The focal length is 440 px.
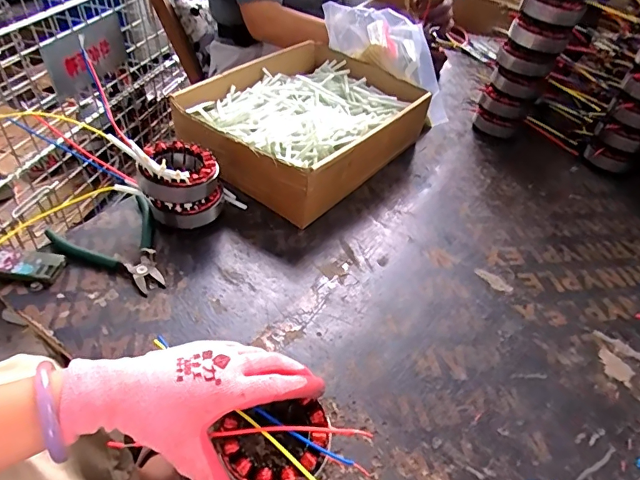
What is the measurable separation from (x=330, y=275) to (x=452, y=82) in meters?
0.609

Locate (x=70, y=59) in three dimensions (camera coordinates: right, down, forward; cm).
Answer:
(-53.1, -38.3, 94.4)

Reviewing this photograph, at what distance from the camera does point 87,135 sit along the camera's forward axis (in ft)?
3.610

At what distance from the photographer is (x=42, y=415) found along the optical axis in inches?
11.61

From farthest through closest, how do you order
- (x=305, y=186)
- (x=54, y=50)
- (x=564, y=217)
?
1. (x=54, y=50)
2. (x=564, y=217)
3. (x=305, y=186)

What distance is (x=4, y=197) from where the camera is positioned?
926 mm

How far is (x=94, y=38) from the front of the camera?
1032mm

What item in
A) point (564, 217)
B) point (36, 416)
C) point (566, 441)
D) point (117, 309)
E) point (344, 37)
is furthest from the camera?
point (344, 37)

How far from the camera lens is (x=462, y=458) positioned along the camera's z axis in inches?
14.84

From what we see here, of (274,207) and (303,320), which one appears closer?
(303,320)

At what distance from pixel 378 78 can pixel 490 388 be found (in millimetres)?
504

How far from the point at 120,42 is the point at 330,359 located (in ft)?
3.607

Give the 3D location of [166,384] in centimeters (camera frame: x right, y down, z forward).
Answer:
(-10.8, 10.1, 31.2)

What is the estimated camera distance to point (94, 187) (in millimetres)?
1157

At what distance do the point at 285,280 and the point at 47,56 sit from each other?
0.827 m

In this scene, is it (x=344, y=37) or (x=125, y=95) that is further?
(x=125, y=95)

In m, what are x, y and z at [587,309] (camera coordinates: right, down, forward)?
(0.309, 0.081, 0.513)

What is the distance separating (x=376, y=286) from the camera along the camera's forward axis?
1.659 ft

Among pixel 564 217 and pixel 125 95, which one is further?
pixel 125 95

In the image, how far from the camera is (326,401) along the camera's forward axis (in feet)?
1.312

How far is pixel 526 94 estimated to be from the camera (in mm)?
709

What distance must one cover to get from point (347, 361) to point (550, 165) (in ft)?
1.714

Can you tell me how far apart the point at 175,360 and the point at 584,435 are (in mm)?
367
